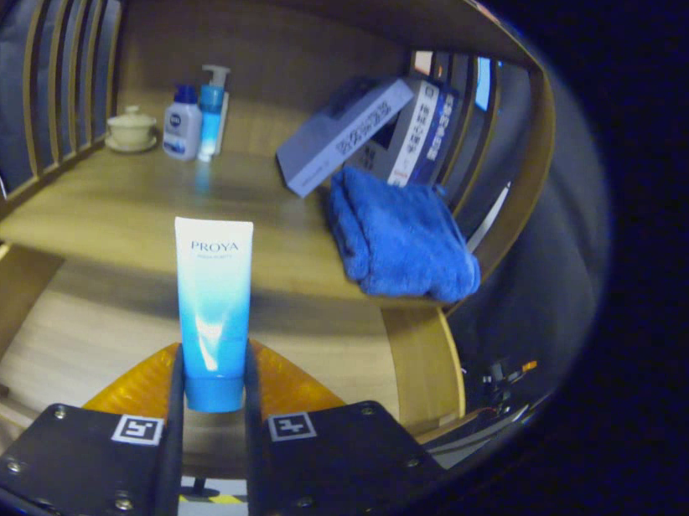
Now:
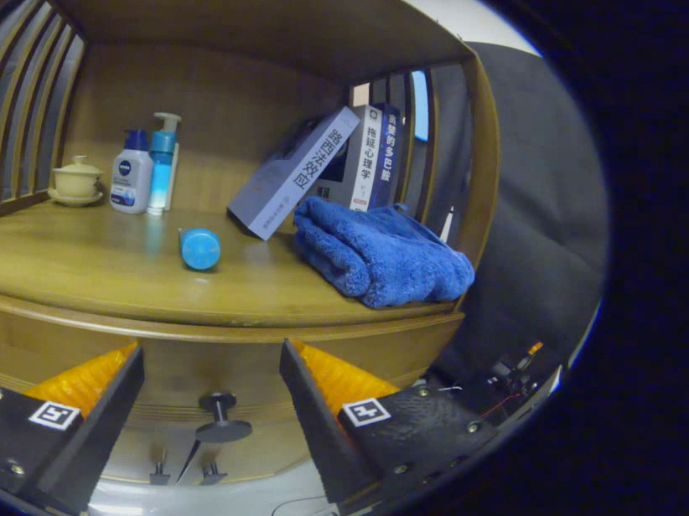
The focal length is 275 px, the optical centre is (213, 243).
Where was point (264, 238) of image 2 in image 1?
[301, 195]
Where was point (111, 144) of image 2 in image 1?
[162, 92]
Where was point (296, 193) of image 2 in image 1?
[336, 158]
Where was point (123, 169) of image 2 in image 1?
[174, 121]
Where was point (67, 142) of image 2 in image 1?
[120, 90]
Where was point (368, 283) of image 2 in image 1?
[365, 273]
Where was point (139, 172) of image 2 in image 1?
[189, 125]
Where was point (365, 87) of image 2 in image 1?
[427, 55]
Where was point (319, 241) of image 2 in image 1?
[341, 218]
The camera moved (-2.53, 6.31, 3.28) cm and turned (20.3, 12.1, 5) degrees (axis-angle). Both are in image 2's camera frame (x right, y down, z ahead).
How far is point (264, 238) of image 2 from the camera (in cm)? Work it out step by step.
Match in image 1: (301, 195)
Lens distortion: too large to triangulate
Estimated depth ≈ 36.1 cm
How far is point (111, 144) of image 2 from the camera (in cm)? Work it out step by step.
Match in image 1: (162, 92)
Lens distortion: too large to triangulate
Estimated depth ≈ 44.8 cm
